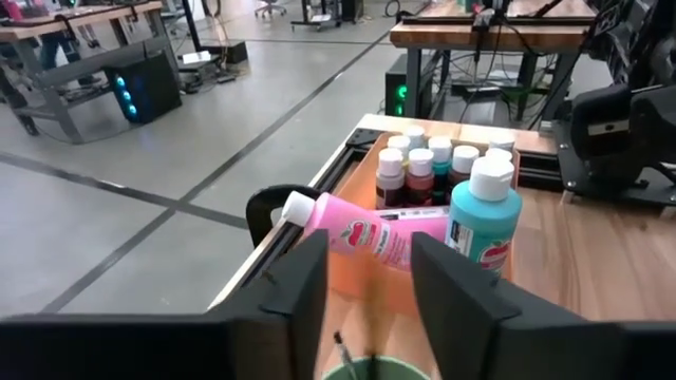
- Reading the image from left to right, which do you come to first, the pink bottle @ (370, 234) or the upright teal bottle @ (485, 222)?
= the pink bottle
- If the upright teal bottle @ (485, 222) and the pink bottle @ (370, 234) swapped places, which one would move rightward in the picture, the pink bottle @ (370, 234) or the upright teal bottle @ (485, 222)?
= the pink bottle
